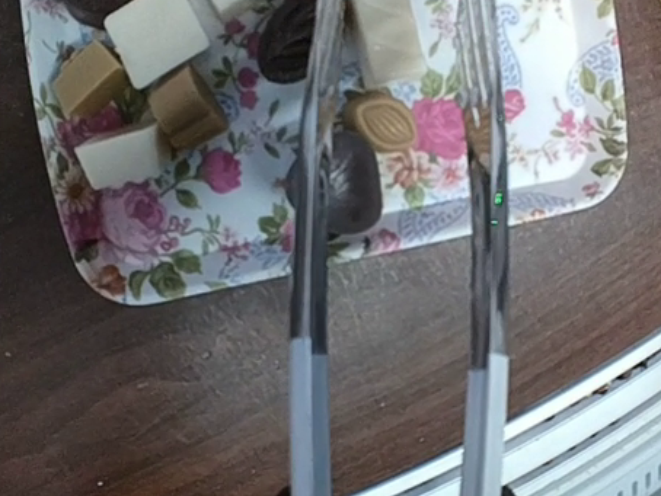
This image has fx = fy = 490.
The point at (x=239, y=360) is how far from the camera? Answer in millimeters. Somewhere near 189 mm.
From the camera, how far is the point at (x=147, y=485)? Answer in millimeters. Estimated at 199 mm.
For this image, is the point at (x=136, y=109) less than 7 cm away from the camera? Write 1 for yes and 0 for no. 0
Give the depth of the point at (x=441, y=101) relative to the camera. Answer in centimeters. Roughly 17.0 cm.
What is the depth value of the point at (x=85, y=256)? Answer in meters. The point at (x=85, y=256) sits about 0.157 m away.
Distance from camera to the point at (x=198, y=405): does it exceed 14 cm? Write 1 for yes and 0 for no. 1
